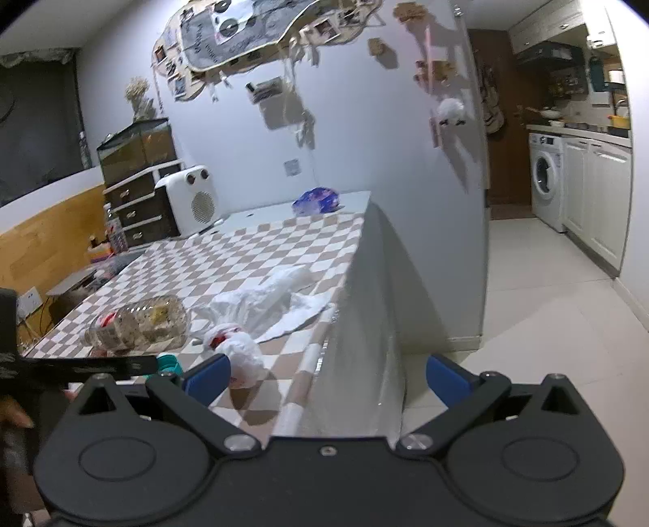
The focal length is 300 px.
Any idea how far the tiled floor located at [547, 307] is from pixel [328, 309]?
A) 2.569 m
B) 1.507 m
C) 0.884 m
B)
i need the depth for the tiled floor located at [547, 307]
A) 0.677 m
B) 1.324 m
B)
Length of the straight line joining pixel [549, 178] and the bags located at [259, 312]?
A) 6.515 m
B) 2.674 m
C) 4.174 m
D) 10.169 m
B)
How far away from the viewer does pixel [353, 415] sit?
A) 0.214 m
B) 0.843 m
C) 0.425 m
C)
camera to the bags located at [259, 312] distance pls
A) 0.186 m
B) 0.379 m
B)
